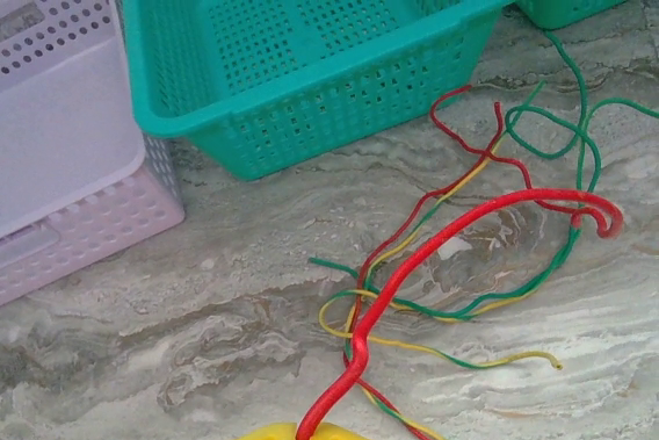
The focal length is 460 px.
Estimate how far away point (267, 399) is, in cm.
29.4
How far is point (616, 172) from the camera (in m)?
0.299
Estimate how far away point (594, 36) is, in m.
0.352
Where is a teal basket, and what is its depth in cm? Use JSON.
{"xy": [270, 84], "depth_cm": 26.9}
